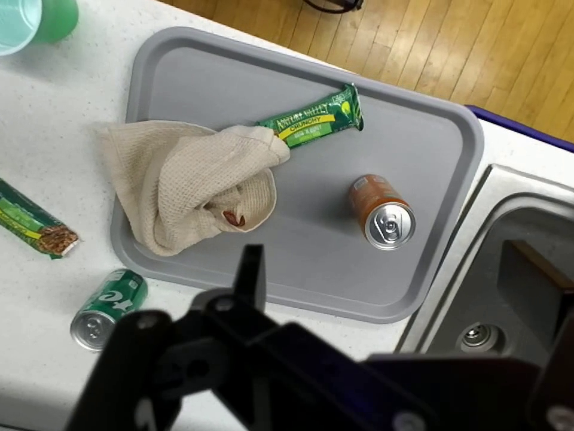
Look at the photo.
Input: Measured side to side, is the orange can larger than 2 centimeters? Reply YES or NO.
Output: YES
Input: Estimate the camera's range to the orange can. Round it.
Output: 46 centimeters
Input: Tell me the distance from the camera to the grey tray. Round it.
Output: 60 centimeters
